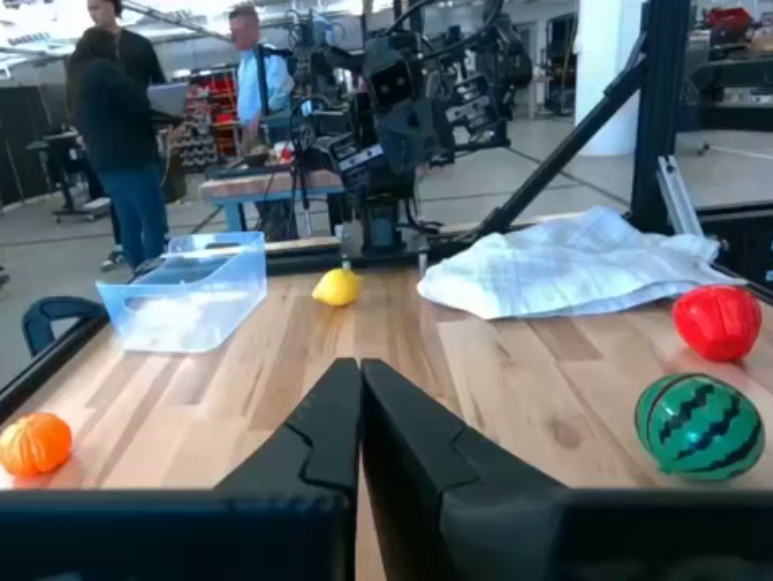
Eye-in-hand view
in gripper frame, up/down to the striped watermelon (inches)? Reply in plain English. Nudge it 4.4 inches down.
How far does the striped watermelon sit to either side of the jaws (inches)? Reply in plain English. Estimate: 8.0 inches right.
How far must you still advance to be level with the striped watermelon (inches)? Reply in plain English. 6.2 inches ahead.
